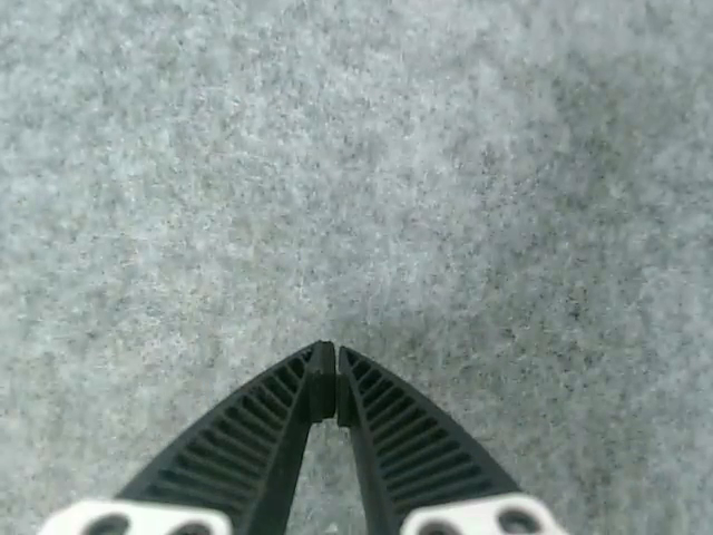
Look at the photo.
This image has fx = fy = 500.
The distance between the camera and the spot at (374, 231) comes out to 14.1 cm.
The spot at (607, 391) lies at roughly 14.0 cm from the camera.
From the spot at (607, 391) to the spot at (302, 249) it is 9.4 cm.
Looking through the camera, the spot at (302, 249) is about 13.9 cm away.
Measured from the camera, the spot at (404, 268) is 14.0 cm away.
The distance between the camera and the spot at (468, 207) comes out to 14.3 cm.
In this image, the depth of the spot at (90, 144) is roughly 13.9 cm.
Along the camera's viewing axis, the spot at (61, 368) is 13.3 cm out.
